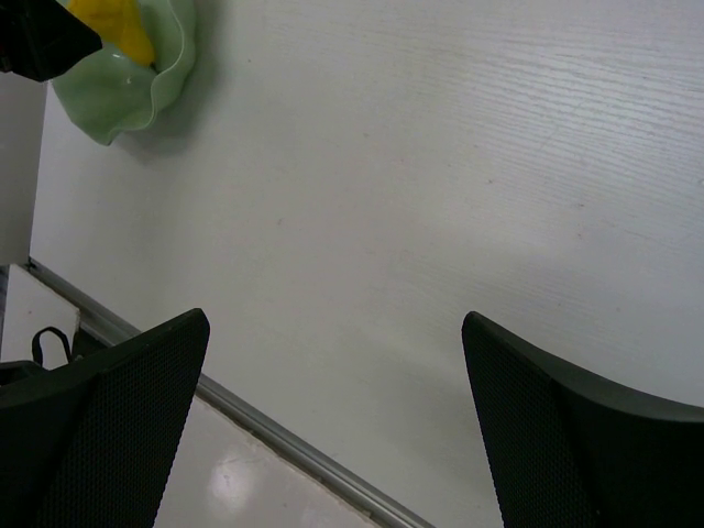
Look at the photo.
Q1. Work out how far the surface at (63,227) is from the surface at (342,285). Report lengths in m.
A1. 0.454 meters

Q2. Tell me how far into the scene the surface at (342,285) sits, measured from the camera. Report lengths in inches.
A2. 15.5 inches

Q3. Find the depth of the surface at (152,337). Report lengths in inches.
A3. 4.6 inches

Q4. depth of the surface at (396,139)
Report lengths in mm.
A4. 358 millimeters

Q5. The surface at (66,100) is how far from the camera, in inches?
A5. 19.0 inches

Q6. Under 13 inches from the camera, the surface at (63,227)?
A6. no

